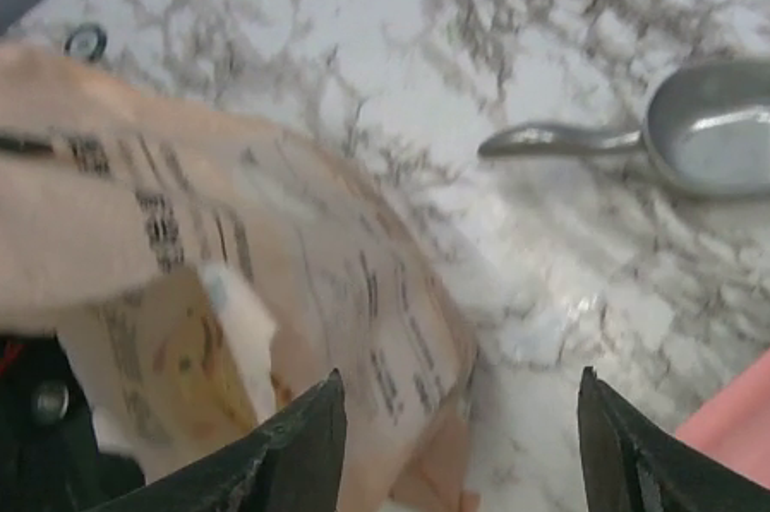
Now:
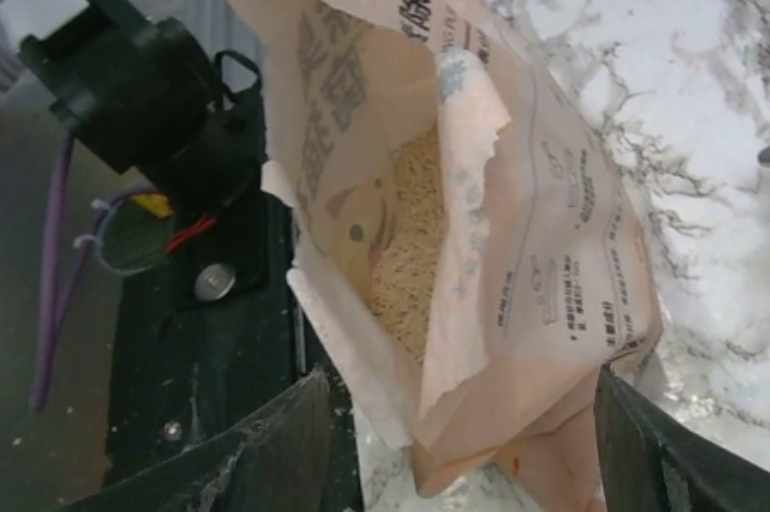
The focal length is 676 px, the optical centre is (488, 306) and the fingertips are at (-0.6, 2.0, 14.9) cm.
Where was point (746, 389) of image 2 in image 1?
[530, 343]
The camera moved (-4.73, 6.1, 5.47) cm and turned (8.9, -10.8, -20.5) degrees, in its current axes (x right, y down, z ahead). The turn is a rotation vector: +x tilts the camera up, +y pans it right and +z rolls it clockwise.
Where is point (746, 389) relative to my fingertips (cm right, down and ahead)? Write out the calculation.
In image 1: (530, 343)
Lens distortion: small
Without the rotation = (530, 343) rotated by (-8.9, 10.8, 20.5) degrees = (625, 487)
Disparity in x = 625 − 746 = -121 px
Pixels from centre = 625 − 488 = 137 px
Depth = (focal length × move right − pixels from centre × move ahead) ÷ disparity = (676 × (-4.73) − 137 × 5.47) ÷ (-121) = (-3197.48 − 749.39) ÷ (-121) = -3946.87 ÷ (-121) = 32.6 cm
Right of the camera ≈ 12.6 cm
Down from the camera ≈ 4.0 cm
Offset = (right, down, depth) − fingertips = (12.6, 4.0, 32.6) − (-0.6, 2.0, 14.9) = (13.2, 2.0, 17.7) cm
If I closed now, would that point be between the fingertips? no
